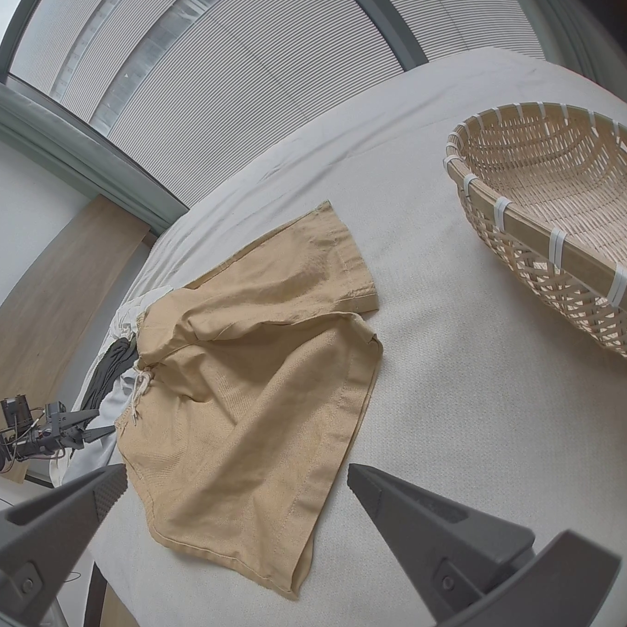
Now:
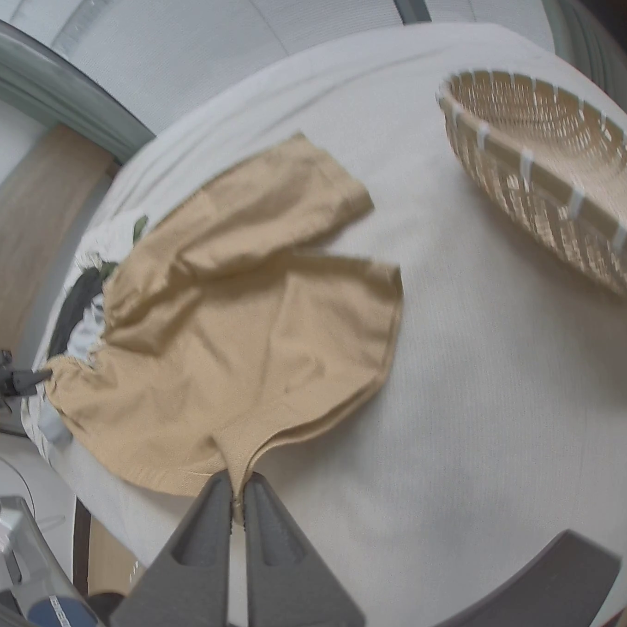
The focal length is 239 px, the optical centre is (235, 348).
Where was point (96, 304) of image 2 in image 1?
[124, 377]
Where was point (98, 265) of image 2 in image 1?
[129, 336]
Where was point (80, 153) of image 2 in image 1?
[119, 224]
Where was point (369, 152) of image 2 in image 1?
[380, 227]
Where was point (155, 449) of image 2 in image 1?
[159, 539]
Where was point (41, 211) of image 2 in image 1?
[83, 277]
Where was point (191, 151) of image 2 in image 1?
[216, 228]
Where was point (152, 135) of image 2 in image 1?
[186, 209]
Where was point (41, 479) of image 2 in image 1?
hidden
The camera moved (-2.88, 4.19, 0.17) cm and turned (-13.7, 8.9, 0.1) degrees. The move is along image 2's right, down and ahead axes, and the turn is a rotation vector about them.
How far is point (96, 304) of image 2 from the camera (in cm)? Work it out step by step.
Same point in image 1: (124, 377)
Lens distortion: too large to triangulate
Depth ≈ 45.7 cm
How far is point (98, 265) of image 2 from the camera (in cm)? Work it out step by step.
Same point in image 1: (129, 336)
Lens distortion: too large to triangulate
Depth ≈ 54.6 cm
